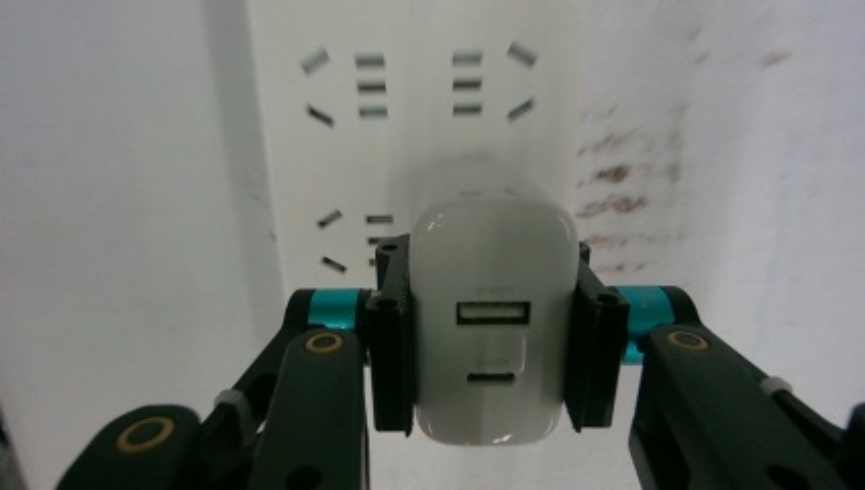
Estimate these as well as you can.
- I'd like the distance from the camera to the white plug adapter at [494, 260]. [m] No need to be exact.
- About 0.08 meters from the camera.
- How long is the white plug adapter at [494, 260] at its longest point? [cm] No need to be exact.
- I make the white plug adapter at [494, 260] about 7 centimeters.
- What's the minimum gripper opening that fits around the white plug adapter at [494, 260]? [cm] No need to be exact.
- 3 centimeters
